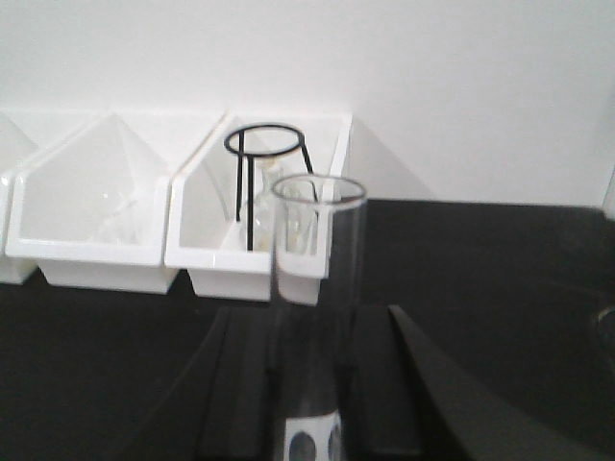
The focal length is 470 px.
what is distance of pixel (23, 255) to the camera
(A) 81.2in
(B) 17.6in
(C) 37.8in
B
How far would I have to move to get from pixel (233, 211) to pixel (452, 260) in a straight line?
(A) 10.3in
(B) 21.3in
A
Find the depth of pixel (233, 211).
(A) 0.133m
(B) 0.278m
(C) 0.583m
C
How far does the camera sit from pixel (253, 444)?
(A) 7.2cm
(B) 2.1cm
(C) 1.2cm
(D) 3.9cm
A
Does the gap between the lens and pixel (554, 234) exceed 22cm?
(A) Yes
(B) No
A
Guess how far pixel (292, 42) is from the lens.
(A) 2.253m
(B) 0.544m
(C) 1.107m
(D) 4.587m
B
